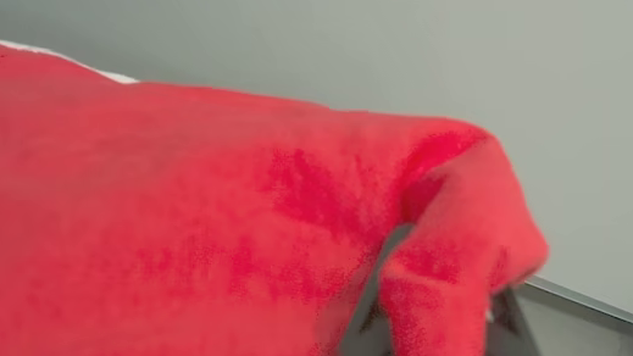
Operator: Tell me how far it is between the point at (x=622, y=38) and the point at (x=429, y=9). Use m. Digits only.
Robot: 0.169
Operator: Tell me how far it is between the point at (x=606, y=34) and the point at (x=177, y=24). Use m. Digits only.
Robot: 0.358
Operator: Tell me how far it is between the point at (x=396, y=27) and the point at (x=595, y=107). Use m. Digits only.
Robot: 0.210
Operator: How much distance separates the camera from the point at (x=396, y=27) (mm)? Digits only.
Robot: 501
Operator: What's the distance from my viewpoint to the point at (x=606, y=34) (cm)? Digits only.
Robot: 48.0
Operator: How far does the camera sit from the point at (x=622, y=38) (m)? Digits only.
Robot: 0.479
